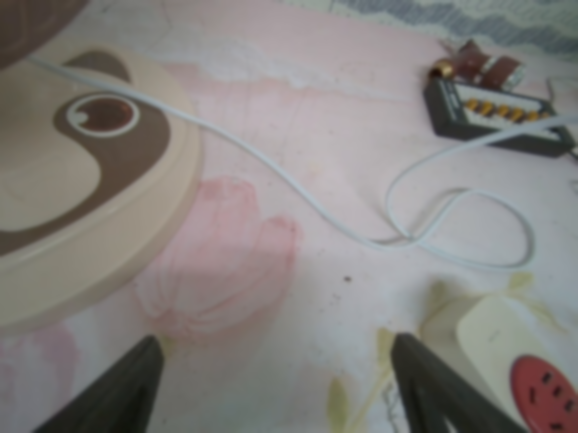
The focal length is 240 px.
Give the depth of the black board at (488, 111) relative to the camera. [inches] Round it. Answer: 10
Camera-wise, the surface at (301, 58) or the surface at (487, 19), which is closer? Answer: surface at (301, 58)
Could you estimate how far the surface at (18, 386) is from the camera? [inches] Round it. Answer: 5
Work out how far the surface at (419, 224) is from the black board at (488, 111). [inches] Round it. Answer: 6
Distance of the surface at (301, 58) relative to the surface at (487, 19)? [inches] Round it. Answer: 13
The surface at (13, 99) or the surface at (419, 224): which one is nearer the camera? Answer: surface at (13, 99)
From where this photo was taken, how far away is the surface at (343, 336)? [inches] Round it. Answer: 6
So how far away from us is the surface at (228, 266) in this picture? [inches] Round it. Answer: 6
